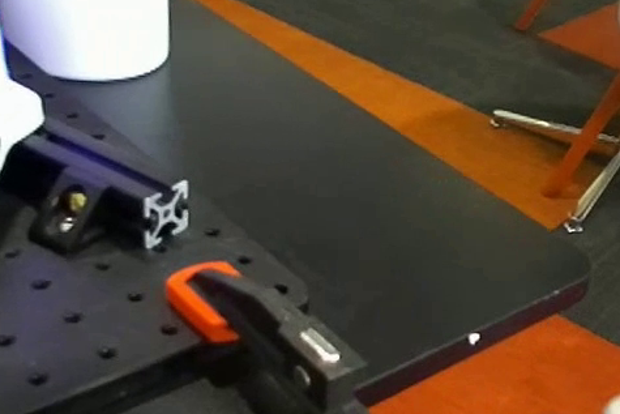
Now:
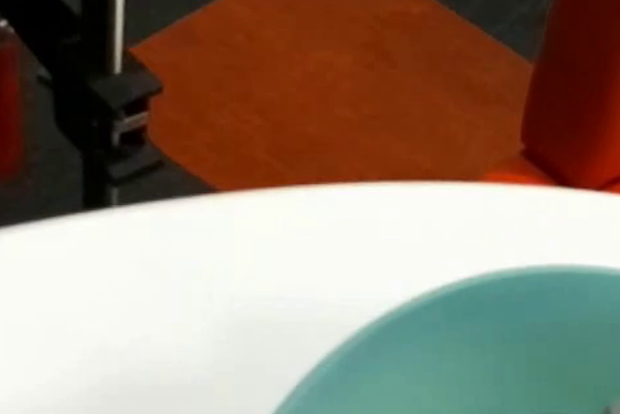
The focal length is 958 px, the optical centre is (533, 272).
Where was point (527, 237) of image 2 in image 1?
out of view
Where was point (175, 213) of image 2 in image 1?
out of view
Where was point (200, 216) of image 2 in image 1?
out of view
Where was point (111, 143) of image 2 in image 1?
out of view
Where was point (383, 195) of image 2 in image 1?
out of view
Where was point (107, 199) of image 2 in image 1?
out of view
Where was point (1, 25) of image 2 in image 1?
out of view
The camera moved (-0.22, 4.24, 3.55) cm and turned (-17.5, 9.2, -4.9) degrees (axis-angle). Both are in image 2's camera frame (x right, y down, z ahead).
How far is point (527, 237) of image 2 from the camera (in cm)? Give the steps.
Match in image 1: out of view, so can't triangulate
Estimated depth ≈ 30.6 cm
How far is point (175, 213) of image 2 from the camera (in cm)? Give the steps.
Match in image 1: out of view, so can't triangulate
Estimated depth ≈ 25.5 cm
